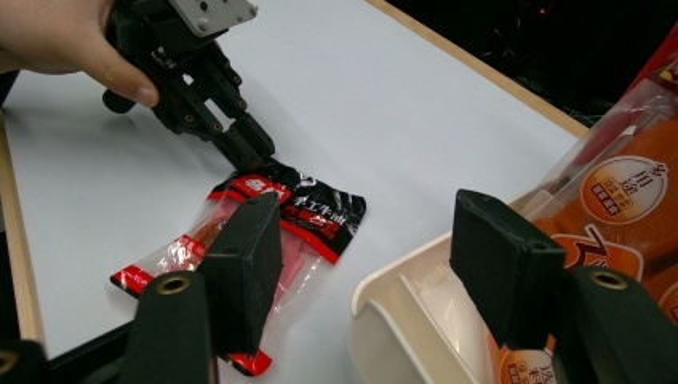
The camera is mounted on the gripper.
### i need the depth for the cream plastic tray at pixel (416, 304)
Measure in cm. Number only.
16.9

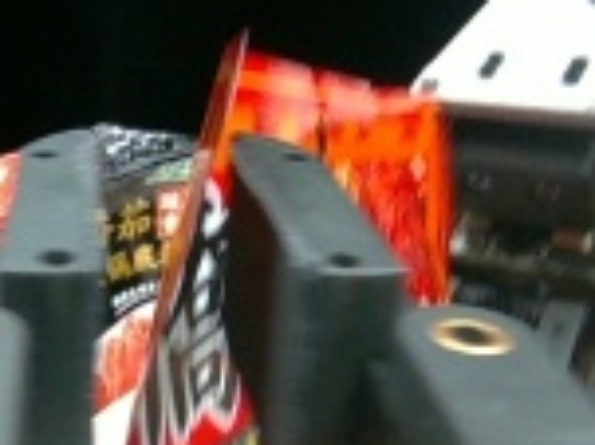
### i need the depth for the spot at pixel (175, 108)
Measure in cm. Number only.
135.3

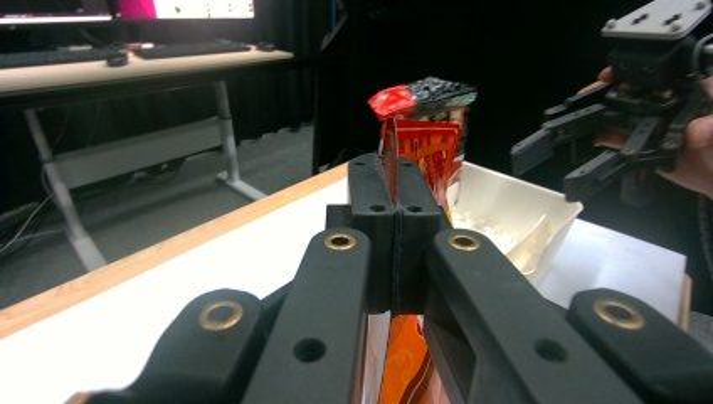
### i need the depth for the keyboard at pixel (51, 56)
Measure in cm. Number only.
119.3

